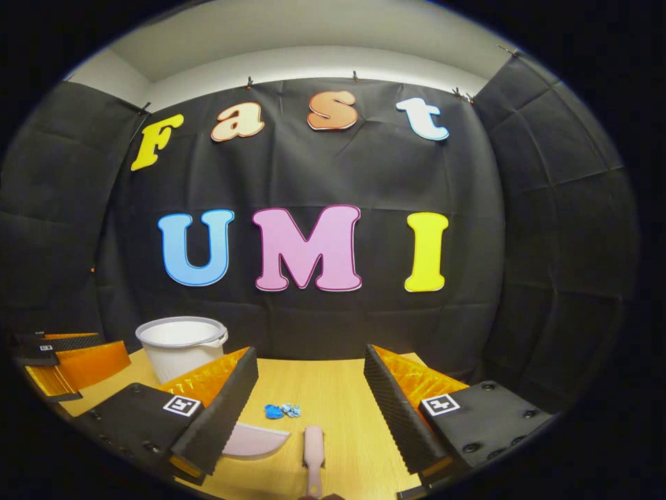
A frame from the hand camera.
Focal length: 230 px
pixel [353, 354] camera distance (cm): 65.9
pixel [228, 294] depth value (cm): 63.0
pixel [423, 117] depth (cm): 70.9
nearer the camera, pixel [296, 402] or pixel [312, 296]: pixel [296, 402]
